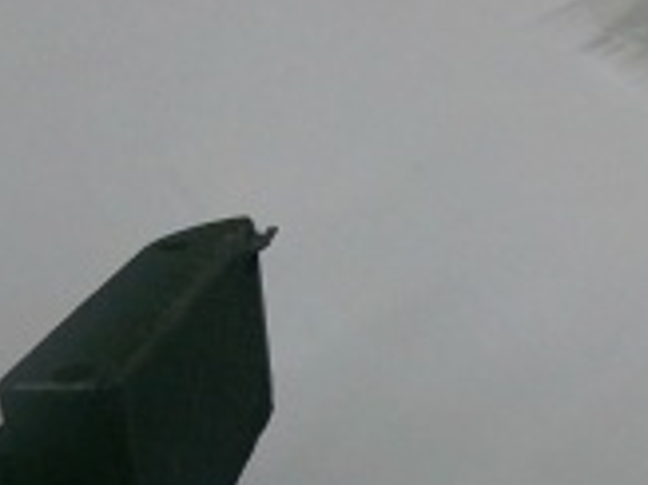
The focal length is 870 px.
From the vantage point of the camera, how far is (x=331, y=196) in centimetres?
22.9

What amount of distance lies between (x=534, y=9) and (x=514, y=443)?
0.162 meters

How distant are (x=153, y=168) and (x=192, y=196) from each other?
15 mm

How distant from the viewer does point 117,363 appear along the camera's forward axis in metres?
0.079

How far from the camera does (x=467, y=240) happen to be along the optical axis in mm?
215

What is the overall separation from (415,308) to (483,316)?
1.6cm

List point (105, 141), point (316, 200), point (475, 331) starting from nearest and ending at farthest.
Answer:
point (475, 331) < point (316, 200) < point (105, 141)

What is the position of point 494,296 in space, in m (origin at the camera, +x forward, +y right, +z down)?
(0.203, 0.041, 0.013)

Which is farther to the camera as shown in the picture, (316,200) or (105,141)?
(105,141)

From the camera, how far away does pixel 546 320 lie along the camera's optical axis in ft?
0.644

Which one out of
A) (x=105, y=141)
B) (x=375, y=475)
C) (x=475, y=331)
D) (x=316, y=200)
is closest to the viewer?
(x=375, y=475)

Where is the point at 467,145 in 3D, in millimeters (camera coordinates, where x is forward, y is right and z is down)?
(239, 40, -27)

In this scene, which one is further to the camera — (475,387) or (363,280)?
(363,280)

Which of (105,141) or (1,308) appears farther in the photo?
(105,141)

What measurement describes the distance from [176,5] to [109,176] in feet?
0.251

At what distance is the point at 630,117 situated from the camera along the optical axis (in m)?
0.243

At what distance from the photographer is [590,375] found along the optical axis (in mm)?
185

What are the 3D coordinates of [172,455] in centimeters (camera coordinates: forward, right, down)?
(8.4, -1.4, 2.0)

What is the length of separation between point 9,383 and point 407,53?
0.209m

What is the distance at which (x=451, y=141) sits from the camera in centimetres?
24.1

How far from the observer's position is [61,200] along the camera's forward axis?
234 mm

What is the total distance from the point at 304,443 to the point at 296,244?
2.20 inches

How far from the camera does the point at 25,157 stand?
24.6 centimetres
